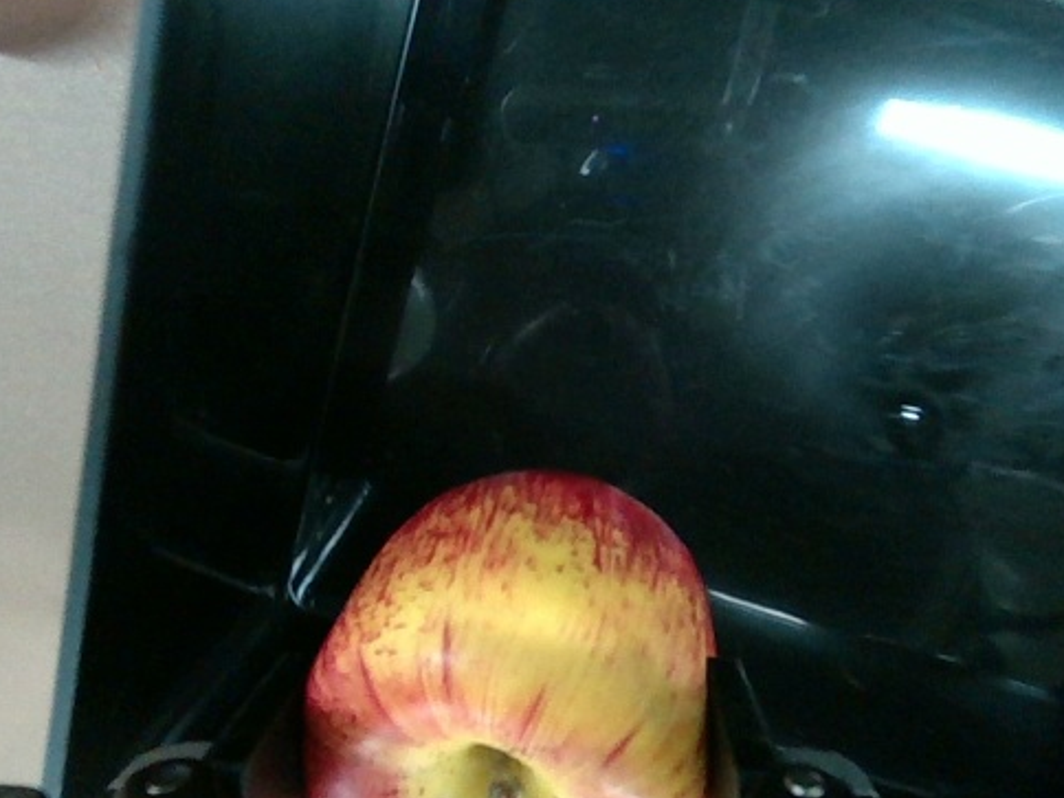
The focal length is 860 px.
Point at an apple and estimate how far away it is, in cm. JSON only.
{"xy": [508, 693], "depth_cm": 12.4}
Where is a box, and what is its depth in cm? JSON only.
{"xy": [889, 302], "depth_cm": 21.1}
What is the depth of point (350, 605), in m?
0.142
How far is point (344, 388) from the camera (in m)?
0.231
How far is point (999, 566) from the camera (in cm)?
23.1
